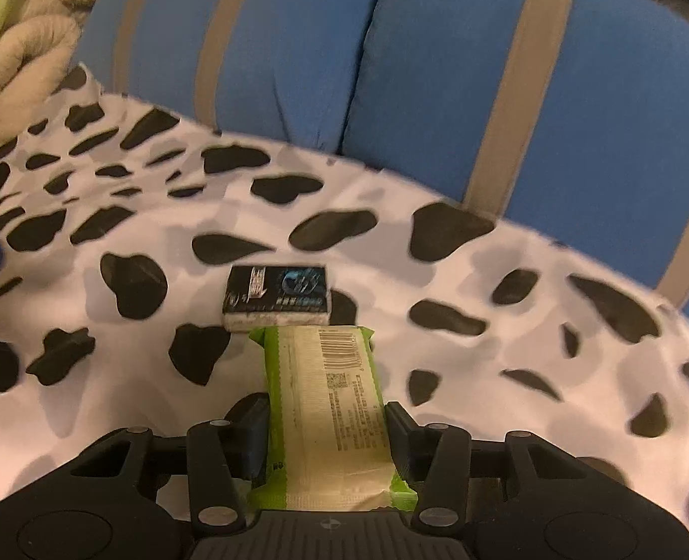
camera depth of the cow-print cover at (435,321) (inches): 11.0
the green-edged tissue pack at (329,401) depth (from camera) (inches): 5.0
less depth (the surface at (163,405) vs the blue cushions at (485,95)): surface at (163,405)
camera-nearest of the dark tissue pack at (277,297) and the surface at (134,79): dark tissue pack at (277,297)
